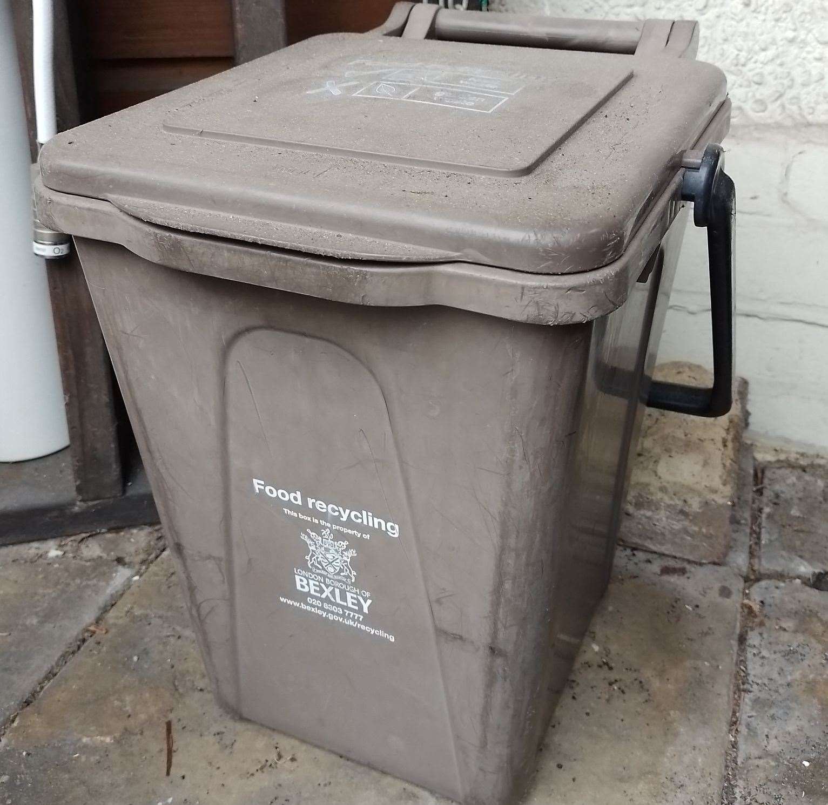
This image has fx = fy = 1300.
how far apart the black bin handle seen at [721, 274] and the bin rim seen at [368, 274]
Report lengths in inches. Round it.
Around 9 in.
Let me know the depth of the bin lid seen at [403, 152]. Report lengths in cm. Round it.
Maybe 67 cm.
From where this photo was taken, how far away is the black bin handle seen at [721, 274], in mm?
Around 755 mm.
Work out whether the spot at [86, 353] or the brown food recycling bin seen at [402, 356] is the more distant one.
I think the spot at [86, 353].
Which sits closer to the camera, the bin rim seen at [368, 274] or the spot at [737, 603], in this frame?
The bin rim seen at [368, 274], I think.
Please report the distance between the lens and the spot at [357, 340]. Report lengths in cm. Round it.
Depth: 68 cm.
